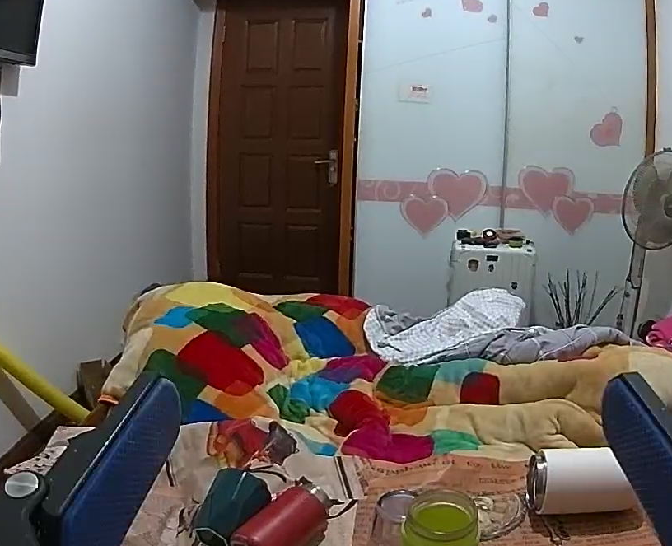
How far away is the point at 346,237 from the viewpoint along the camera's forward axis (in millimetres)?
2401

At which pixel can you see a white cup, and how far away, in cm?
[581, 482], 50.4 cm

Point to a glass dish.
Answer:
[498,515]

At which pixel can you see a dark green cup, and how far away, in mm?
(222, 508), 509 mm

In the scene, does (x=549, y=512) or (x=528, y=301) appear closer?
(x=549, y=512)

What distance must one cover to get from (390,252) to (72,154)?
151.0cm

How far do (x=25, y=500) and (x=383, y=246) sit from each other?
7.828 ft

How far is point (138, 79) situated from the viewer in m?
2.193

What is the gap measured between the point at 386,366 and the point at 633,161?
1.893 m

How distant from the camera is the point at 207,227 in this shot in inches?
122.95

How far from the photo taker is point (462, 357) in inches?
43.98

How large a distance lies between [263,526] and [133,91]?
7.184 feet

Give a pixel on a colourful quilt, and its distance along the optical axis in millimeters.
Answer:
(391, 379), 1078 millimeters

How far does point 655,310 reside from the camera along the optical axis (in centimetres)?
216.1

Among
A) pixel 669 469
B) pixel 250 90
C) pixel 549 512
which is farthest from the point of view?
pixel 250 90

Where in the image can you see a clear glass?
[389,535]

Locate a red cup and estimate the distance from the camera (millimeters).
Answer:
[280,523], 497 millimeters

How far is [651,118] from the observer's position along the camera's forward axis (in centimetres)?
212.9

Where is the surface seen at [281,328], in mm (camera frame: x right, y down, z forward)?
(-134, 135, 1232)

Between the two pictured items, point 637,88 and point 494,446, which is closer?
point 494,446

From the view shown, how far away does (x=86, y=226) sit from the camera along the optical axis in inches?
74.13

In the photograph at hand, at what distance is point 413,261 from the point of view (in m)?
2.432

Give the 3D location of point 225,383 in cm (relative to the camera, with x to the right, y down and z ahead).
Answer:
(-21.2, 21.0, 93.6)
